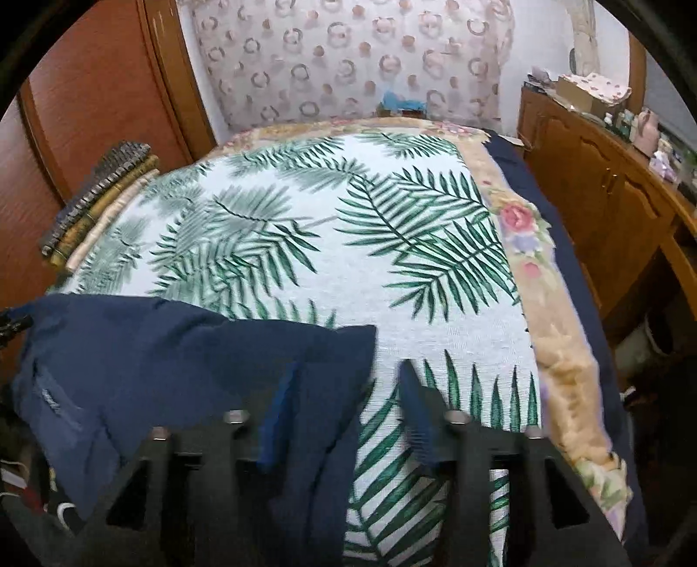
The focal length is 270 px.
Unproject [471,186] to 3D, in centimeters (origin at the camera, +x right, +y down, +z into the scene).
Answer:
(11.8, -10.7, 22.1)

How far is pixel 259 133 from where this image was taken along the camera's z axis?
3.888 feet

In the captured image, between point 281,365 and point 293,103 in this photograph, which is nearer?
point 281,365

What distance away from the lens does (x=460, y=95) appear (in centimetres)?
134.7

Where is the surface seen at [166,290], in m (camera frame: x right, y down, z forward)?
(-0.169, -0.010, 0.220)

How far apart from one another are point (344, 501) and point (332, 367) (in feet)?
0.209

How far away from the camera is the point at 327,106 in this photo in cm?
163.7

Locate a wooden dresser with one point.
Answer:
[610, 196]

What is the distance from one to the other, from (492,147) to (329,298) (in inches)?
47.15

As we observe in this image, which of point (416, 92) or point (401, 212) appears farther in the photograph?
point (416, 92)

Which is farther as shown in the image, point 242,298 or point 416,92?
point 416,92

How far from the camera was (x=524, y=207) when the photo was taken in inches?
24.87

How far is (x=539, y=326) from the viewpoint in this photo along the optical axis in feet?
1.374

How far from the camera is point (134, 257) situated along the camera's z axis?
27.3 centimetres

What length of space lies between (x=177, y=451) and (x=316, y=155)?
0.328 metres

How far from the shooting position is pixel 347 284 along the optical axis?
0.563 ft

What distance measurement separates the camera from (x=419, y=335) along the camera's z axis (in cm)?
14.2

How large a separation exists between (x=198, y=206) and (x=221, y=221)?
83 mm
